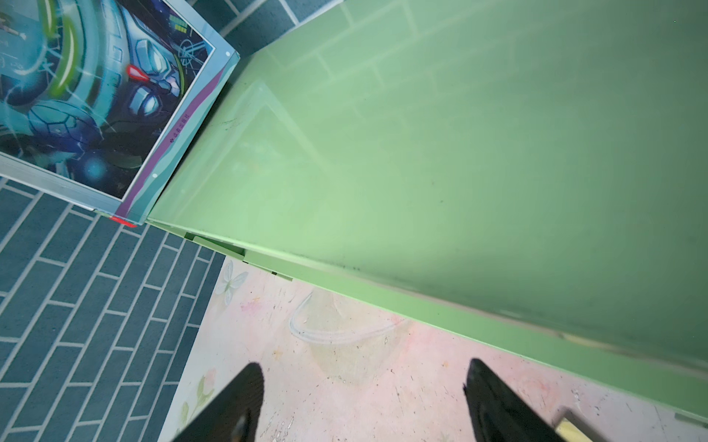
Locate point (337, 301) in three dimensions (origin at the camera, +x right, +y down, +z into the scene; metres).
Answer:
(-0.038, 0.115, 0.430)

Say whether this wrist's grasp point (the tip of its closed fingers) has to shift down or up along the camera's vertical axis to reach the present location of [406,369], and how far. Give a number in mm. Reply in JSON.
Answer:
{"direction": "down", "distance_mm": 123}

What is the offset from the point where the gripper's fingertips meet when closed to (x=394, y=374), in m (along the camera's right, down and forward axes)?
(0.047, 0.131, 0.243)

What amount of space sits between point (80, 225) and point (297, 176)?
0.643m

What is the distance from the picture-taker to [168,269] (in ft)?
2.007

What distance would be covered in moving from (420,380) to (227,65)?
0.403m

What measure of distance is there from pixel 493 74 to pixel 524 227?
58mm

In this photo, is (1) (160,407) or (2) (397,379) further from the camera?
(1) (160,407)

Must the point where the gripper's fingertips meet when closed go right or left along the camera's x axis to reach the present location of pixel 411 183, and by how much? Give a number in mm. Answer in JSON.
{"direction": "right", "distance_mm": 19}

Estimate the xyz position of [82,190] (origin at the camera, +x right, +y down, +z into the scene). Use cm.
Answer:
(-23.5, -3.2, 21.0)

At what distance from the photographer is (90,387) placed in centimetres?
48.8

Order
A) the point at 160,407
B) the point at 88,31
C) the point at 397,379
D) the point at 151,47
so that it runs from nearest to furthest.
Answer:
the point at 88,31
the point at 151,47
the point at 397,379
the point at 160,407

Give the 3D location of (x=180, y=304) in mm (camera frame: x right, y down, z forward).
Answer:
(-456, 177, 630)

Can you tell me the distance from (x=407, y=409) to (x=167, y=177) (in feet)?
1.195

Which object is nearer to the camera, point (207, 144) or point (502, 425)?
point (502, 425)

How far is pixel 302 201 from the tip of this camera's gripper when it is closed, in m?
0.069

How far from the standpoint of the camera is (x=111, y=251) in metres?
0.529

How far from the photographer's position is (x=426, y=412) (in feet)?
0.986

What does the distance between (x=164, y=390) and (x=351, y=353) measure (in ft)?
1.738

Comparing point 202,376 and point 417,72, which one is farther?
point 202,376

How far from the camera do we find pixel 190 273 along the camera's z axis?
25.68 inches

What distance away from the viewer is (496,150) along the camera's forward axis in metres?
0.074

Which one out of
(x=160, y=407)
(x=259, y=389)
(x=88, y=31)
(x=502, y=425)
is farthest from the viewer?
(x=160, y=407)

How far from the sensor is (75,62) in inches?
7.61

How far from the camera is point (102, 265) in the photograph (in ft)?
1.692

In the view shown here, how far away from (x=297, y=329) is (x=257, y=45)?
41.8cm

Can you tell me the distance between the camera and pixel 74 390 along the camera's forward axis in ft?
1.545
